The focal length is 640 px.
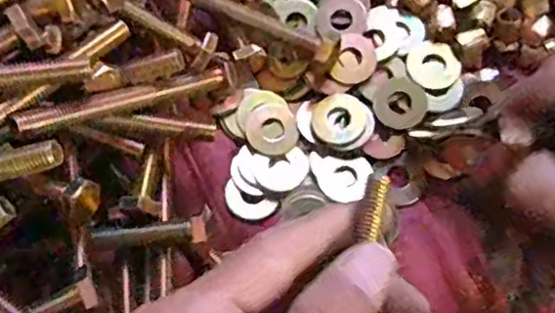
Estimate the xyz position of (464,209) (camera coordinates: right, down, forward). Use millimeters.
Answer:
(83, 24, 289)

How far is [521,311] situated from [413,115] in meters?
0.096

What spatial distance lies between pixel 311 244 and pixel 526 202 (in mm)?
90

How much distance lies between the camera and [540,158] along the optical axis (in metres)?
0.242

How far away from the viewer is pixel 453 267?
0.284 metres

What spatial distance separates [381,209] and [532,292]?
0.104 meters

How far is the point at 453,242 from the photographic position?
0.286m

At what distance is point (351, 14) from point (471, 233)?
0.114m

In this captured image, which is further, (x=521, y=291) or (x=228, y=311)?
(x=521, y=291)

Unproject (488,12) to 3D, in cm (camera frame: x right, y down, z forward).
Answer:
(9.8, -6.7, 30.1)

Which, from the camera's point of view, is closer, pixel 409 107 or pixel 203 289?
pixel 203 289

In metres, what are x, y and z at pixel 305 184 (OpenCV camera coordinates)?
(0.012, 0.012, 0.289)

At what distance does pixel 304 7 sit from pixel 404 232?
0.118 m

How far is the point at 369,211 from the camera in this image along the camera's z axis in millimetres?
218

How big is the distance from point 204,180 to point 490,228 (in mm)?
129

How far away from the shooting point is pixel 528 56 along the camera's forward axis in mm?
309

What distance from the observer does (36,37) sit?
0.760ft

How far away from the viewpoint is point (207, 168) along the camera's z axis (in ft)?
0.957

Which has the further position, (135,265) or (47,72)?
(135,265)

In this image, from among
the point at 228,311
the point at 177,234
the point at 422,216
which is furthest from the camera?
the point at 422,216

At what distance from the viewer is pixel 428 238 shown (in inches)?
11.28

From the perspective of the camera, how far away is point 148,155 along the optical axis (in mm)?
269

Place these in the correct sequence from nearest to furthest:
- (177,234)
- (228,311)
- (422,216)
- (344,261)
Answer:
1. (228,311)
2. (344,261)
3. (177,234)
4. (422,216)
